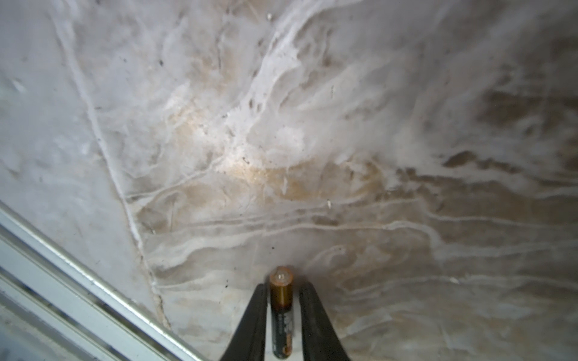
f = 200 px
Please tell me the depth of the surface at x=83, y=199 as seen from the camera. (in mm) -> 97 millimetres
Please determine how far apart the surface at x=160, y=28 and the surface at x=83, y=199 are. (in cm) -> 8.3 centimetres
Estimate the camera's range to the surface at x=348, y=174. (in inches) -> 3.0 inches
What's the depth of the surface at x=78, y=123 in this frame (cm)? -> 8.5 centimetres
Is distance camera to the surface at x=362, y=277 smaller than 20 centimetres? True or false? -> true
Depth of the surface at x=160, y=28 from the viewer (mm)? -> 71 millimetres
